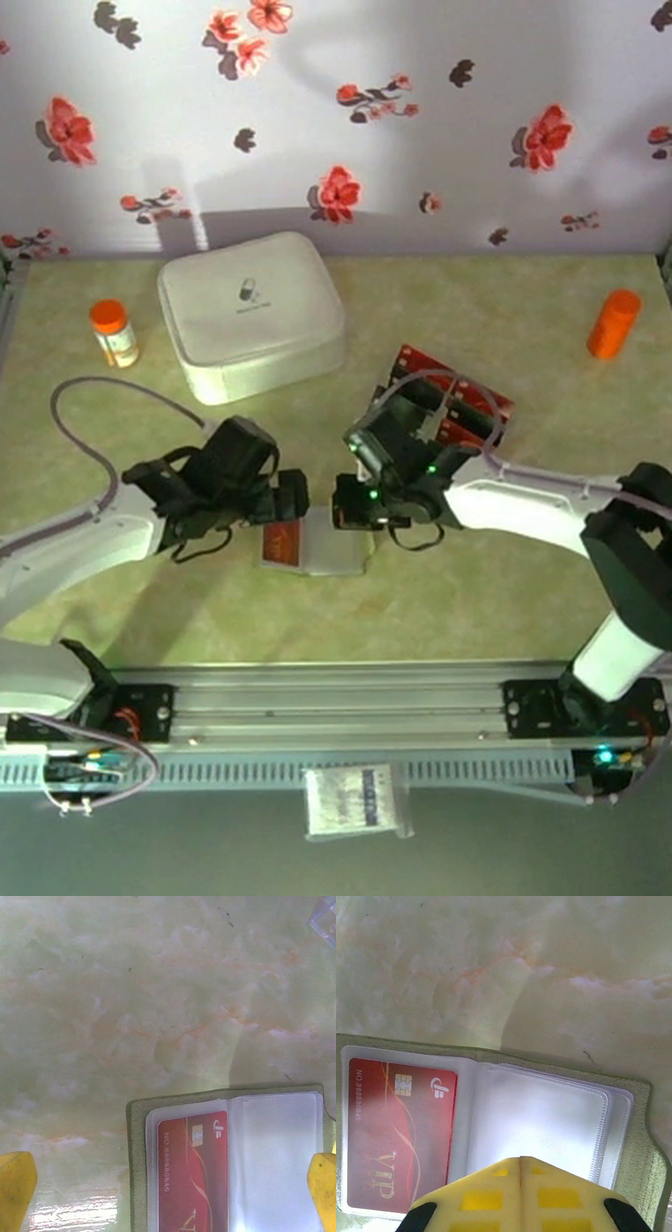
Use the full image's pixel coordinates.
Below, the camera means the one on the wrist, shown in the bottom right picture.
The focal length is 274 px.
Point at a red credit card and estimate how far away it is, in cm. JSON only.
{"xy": [397, 1127], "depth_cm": 14.2}
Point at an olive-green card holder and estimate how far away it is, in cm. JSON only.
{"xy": [655, 1176], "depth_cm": 11.4}
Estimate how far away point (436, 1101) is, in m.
0.140
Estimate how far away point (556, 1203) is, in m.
0.071
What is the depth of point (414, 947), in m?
0.164
